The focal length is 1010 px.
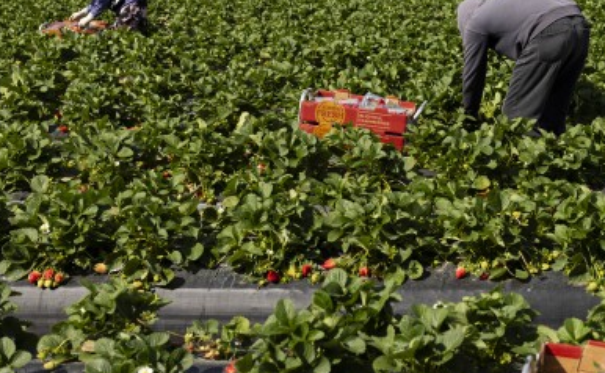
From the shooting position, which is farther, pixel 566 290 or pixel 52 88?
pixel 52 88

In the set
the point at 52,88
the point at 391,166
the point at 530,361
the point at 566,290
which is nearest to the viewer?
the point at 530,361

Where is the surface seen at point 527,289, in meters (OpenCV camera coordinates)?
(1.17, 0.54, 5.23)

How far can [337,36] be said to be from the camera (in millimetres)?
11840

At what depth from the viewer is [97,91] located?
29.1ft

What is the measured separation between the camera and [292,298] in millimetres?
5327

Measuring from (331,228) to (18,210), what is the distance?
1.81m

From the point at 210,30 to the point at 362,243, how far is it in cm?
838

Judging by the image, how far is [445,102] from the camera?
28.0ft

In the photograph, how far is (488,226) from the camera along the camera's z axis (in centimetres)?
530

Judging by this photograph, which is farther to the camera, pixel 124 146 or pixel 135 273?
pixel 124 146

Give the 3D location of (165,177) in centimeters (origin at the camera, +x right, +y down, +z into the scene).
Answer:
(-88, -6, 682)

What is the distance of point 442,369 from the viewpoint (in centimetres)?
393

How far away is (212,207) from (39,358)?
64.5 inches

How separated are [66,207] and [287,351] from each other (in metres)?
2.23

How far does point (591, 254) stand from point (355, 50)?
235 inches

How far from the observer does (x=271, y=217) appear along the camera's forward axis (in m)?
5.58

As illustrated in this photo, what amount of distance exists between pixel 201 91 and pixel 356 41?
2.72 m

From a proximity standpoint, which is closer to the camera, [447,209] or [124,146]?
[447,209]

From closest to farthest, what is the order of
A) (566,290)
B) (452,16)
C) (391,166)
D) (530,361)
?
(530,361) < (566,290) < (391,166) < (452,16)

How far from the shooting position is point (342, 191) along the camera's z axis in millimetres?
6010

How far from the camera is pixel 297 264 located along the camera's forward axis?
5614mm

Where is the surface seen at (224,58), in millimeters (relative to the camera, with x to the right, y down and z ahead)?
(-855, -1434, 11486)
